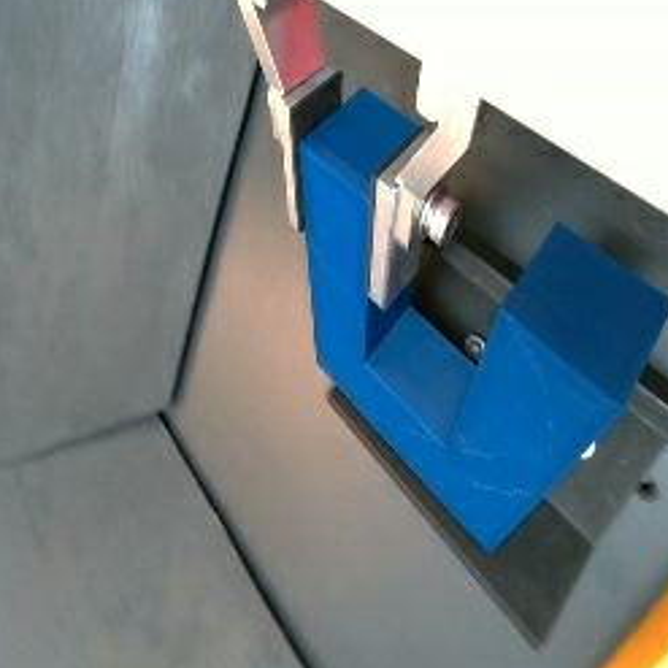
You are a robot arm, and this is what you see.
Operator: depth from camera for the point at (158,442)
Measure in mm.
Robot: roughly 362 millimeters
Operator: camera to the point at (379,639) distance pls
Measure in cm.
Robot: roughly 25.0 centimeters
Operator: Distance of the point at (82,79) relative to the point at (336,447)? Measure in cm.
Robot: roughly 24.4 centimeters
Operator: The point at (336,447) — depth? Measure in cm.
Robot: roughly 26.1 centimeters
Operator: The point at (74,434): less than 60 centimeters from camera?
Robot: yes
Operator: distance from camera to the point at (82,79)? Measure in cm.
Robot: roughly 27.1 centimeters
